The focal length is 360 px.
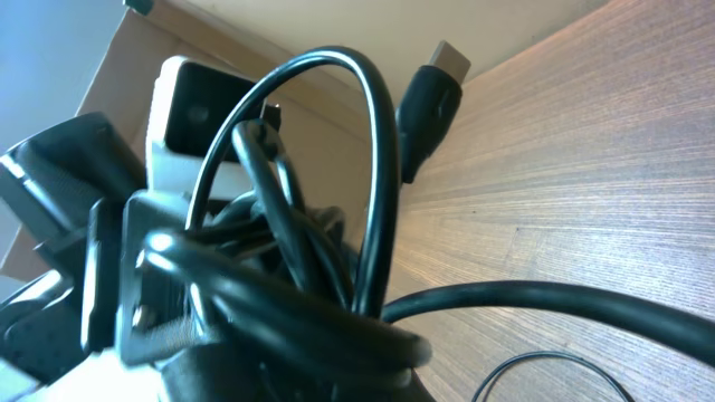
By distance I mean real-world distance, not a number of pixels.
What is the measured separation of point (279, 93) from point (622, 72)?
0.760m

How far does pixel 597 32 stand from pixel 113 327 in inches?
20.15

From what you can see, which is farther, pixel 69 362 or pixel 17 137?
pixel 17 137

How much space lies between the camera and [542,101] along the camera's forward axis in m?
0.444

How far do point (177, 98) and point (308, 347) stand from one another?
0.444 feet

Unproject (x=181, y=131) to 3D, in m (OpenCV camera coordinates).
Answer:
(-0.076, -0.030, 0.159)

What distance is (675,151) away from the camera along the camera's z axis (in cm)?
26.5

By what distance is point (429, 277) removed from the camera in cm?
51.0

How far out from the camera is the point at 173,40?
0.903m

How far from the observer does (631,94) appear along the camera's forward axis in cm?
32.3

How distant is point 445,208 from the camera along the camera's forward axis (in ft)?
1.824

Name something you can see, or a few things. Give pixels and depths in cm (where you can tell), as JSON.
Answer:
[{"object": "cords", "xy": [336, 236]}, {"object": "plug", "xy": [432, 98], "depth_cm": 12.3}]

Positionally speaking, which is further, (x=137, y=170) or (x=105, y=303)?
(x=137, y=170)

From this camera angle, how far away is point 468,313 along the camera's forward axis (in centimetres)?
40.1

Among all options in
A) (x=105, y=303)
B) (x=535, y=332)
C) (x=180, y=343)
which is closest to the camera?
(x=180, y=343)

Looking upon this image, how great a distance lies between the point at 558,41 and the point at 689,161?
0.279 metres

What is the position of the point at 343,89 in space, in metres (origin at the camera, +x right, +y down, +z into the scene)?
(-0.027, -0.292, 0.957)

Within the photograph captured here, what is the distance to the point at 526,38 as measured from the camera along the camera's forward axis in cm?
53.1
